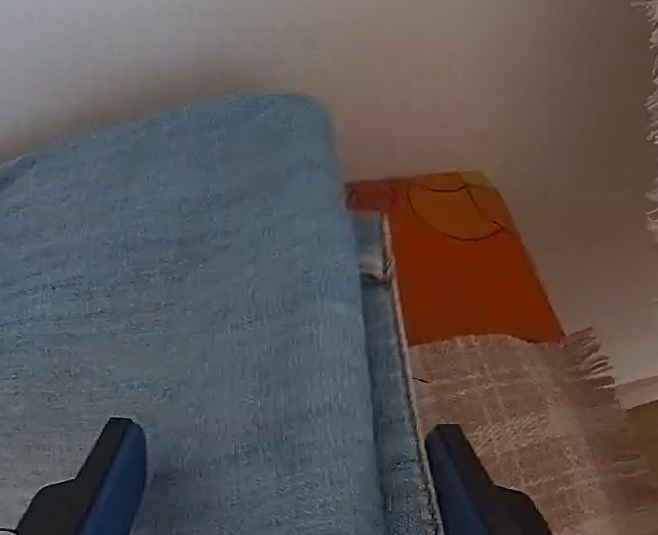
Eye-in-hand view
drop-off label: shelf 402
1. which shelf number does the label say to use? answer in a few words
shelf 402
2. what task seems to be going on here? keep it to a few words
handling or folding fabric items
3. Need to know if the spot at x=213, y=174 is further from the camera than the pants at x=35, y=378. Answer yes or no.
yes
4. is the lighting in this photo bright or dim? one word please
dim
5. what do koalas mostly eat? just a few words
eucalyptus leaves
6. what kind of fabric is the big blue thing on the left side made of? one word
denim
